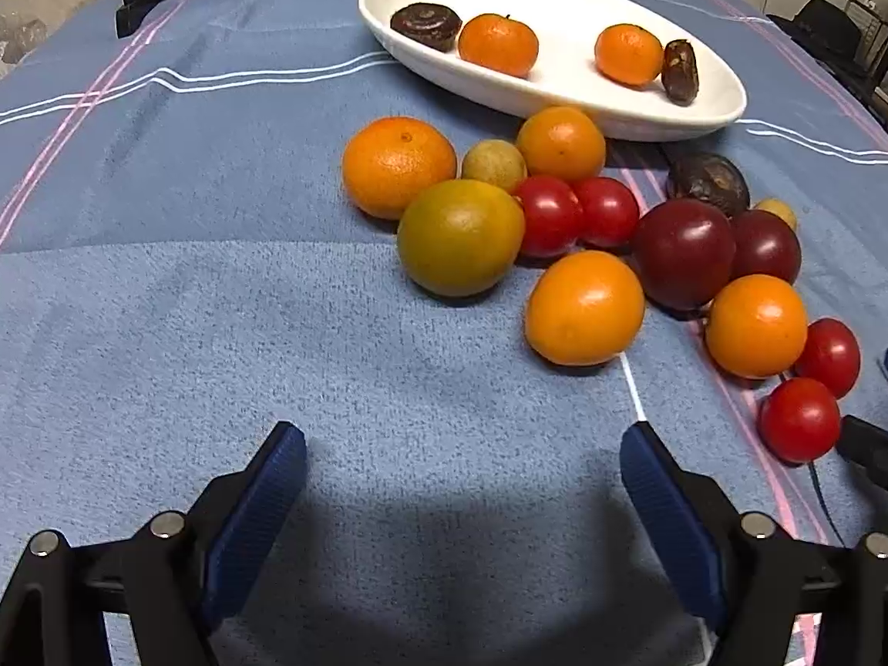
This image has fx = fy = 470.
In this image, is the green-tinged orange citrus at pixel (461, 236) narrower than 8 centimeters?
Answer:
yes
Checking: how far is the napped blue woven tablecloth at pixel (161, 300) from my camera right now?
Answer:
14.4 centimeters
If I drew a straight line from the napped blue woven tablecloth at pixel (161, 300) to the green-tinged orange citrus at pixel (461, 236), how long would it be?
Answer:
10.8 centimeters
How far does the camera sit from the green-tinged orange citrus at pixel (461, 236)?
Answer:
13.9 centimeters
